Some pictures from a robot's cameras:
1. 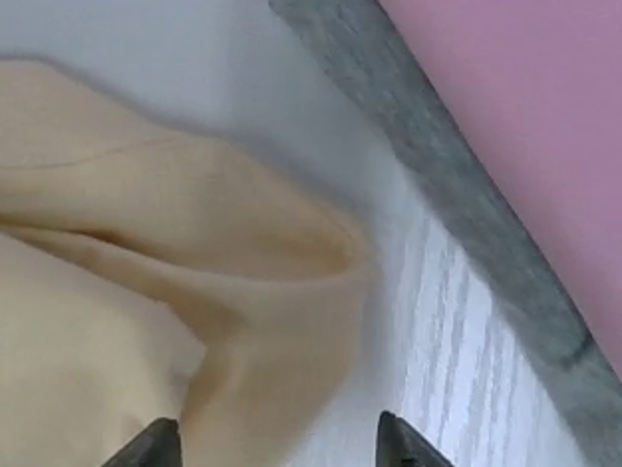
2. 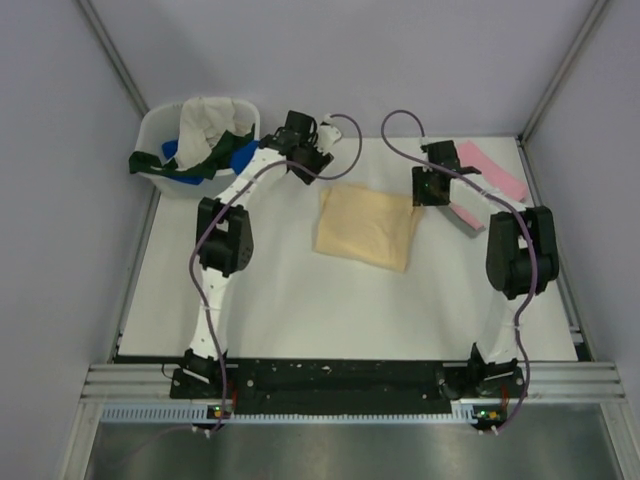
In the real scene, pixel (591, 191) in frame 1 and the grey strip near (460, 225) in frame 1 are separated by 31 mm, point to point.
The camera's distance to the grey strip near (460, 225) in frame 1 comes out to 163 mm.
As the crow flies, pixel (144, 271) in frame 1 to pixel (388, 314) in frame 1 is 54 mm.
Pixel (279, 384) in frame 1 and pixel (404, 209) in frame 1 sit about 46 mm from each other.
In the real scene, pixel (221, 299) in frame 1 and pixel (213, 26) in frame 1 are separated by 55 mm, point to point.
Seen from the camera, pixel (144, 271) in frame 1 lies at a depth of 158 mm.
